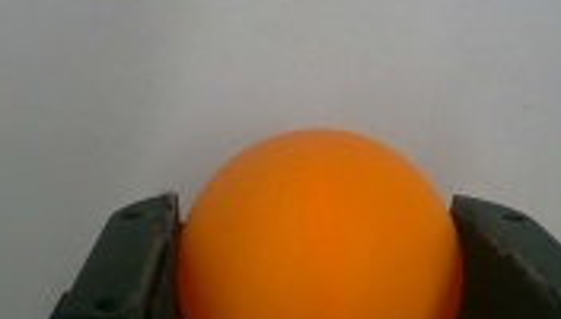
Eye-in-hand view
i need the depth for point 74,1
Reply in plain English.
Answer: The distance from the camera to point 74,1 is 14.8 centimetres.
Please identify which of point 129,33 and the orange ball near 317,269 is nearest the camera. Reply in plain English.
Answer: Looking at point 129,33 and the orange ball near 317,269, the camera sits closer to the orange ball near 317,269.
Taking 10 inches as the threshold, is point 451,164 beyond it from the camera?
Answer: no
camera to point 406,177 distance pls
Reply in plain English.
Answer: From the viewpoint of this photo, point 406,177 is 8.8 centimetres away.
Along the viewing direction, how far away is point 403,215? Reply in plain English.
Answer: Seen from the camera, point 403,215 lies at a depth of 8.2 centimetres.
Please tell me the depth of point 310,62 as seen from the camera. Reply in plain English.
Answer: Relative to the camera, point 310,62 sits at a depth of 14.3 centimetres.
